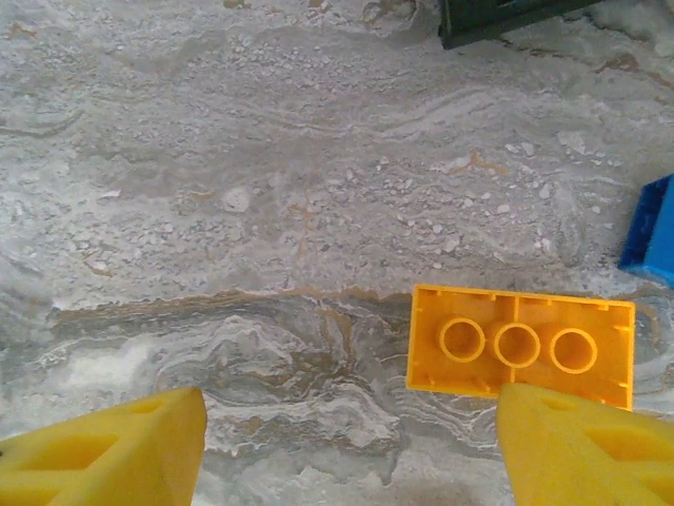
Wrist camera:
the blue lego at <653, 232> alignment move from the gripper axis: right by 9.6 cm and up by 2.2 cm
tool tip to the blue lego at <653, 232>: 11.1 cm
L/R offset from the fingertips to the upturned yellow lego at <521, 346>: right by 5.3 cm
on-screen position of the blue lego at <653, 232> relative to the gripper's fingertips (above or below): above
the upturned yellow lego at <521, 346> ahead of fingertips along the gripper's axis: 3.3 cm
